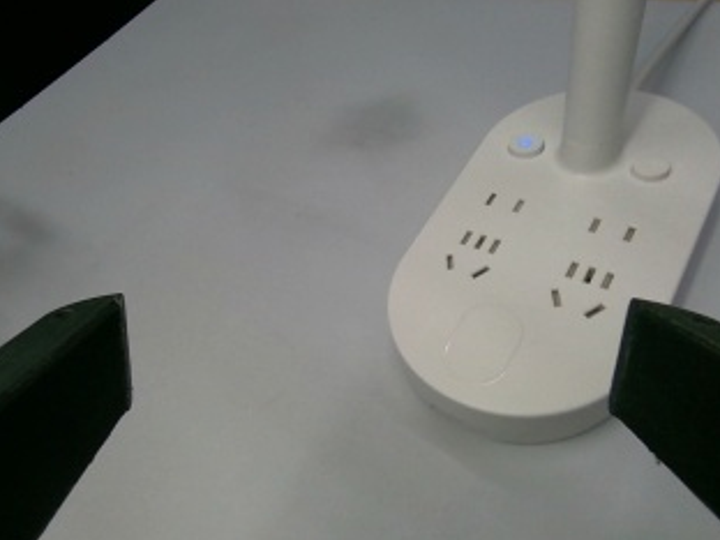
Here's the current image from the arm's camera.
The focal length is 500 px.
1. Along the viewing direction, how far away is the spot at (280,490)? In cm, please. Tell me briefly.
It's 20.5 cm away.
2. Along the viewing direction, how far away is the spot at (506,446)? In cm, please. Tell me briefly.
It's 19.4 cm away.
3. Along the viewing direction, how far away is the spot at (42,259)? In cm, please. Tell me briefly.
It's 33.9 cm away.
4. Along the viewing direction, how far away is the spot at (471,495)? In cm, please. Tell me briefly.
It's 18.8 cm away.
5. Along the viewing direction, how far away is the spot at (608,345)? In cm, please. Tell me briefly.
It's 17.6 cm away.
